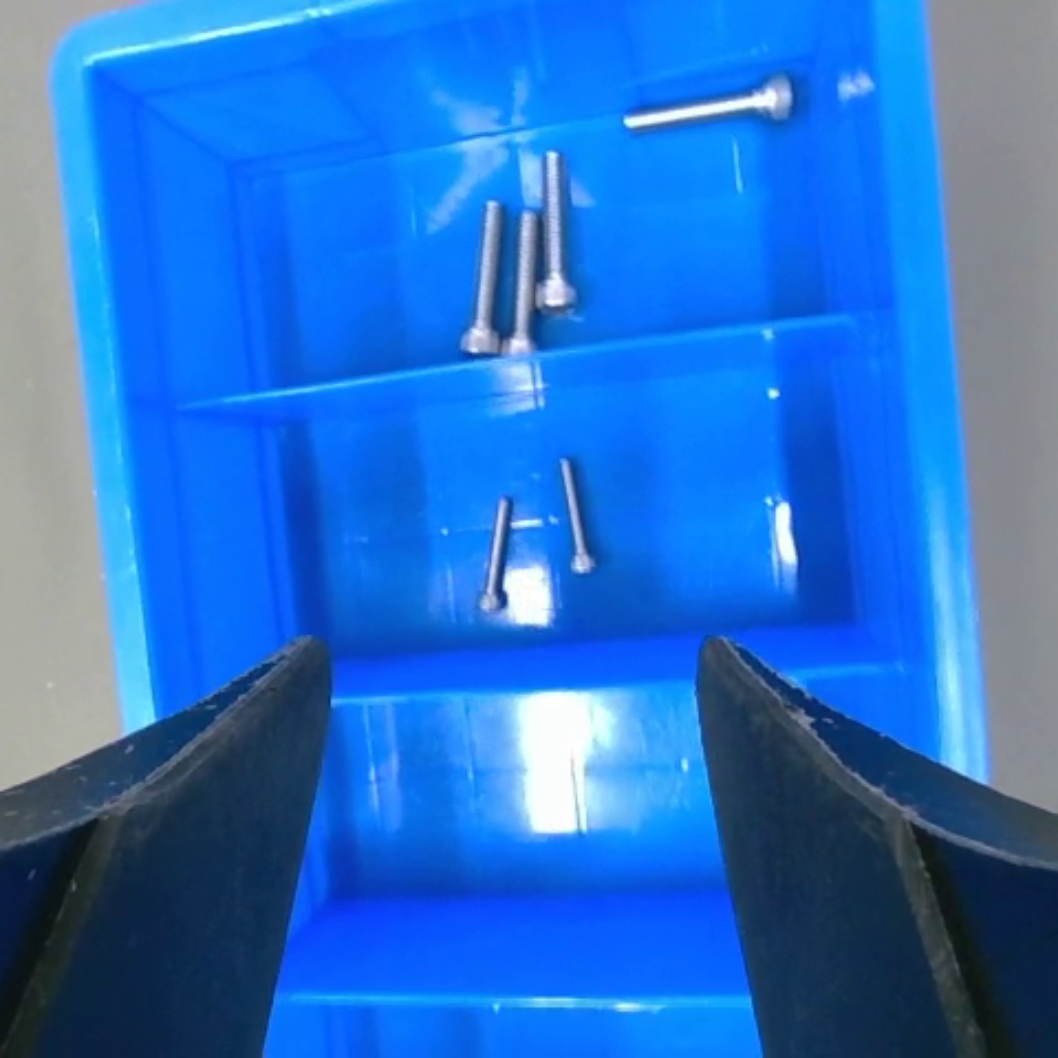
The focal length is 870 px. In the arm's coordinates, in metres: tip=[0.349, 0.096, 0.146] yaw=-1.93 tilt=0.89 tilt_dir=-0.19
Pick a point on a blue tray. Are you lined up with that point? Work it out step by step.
Blue tray: pixel (281, 164)
Where the gripper would land, going straight down: (597, 601)
Error right in the image ~ -0.099 m
Error up in the image ~ 0.137 m
Image right, in the arm's axes = (cos(yaw), sin(yaw)) = (cos(-1.93), sin(-1.93)) = (-0.352, -0.936)
Image up, in the arm's axes = (-sin(yaw), cos(yaw)) = (0.936, -0.352)
Move = error right * image right + error up * image up = -0.099 * (-0.352, -0.936) + 0.137 * (0.936, -0.352) = (0.163, 0.044) m
New position = tip + move = (0.349, 0.096) + (0.163, 0.044) = (0.512, 0.140) m
Length of the move = sqrt(0.163**2 + 0.044**2) = 0.169 m
Lined up (within 0.02 m)? 0.169 >= 0.02, so no
